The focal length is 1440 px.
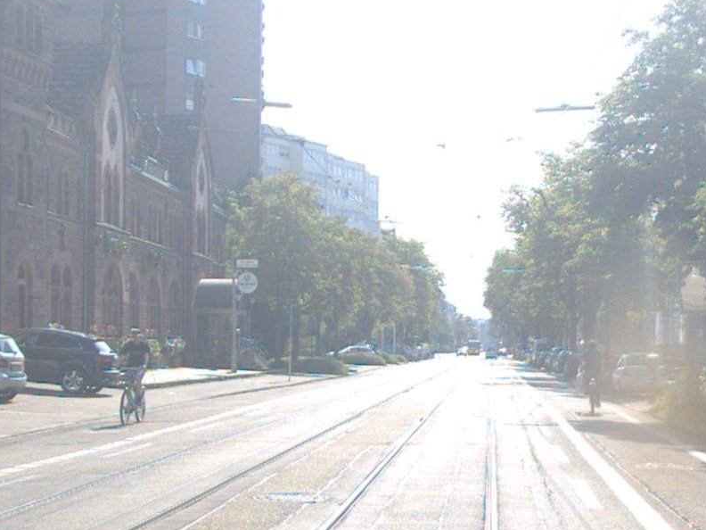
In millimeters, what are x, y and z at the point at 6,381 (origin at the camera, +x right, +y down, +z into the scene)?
(-8096, 2623, 34727)

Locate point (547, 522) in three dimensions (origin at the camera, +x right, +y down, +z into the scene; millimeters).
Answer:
(1738, 2194, 12732)

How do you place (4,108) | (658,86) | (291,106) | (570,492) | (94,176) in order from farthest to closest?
1. (94,176)
2. (4,108)
3. (291,106)
4. (658,86)
5. (570,492)

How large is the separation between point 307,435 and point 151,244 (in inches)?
1602

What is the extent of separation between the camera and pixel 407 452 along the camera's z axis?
20.7m

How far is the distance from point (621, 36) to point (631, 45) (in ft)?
1.33

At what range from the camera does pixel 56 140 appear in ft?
166

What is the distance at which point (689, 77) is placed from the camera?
1377 inches

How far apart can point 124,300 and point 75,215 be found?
617 centimetres

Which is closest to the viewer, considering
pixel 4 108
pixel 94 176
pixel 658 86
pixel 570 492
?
pixel 570 492

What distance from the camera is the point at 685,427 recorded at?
28747 mm

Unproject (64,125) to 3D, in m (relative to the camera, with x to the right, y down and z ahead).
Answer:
(-10.00, -4.60, 51.90)

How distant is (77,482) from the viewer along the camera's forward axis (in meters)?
16.5

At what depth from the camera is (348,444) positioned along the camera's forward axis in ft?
73.8

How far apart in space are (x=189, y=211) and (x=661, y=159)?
40.2 m

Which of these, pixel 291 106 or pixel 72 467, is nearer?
pixel 72 467

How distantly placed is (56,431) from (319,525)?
50.5 feet

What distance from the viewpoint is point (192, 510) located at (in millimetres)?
13523

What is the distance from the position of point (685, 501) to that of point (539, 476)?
290 centimetres

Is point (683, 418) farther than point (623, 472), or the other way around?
point (683, 418)

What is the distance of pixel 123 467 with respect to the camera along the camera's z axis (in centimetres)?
1834

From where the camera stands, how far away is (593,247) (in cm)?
6071

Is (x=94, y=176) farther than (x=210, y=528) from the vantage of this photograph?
Yes
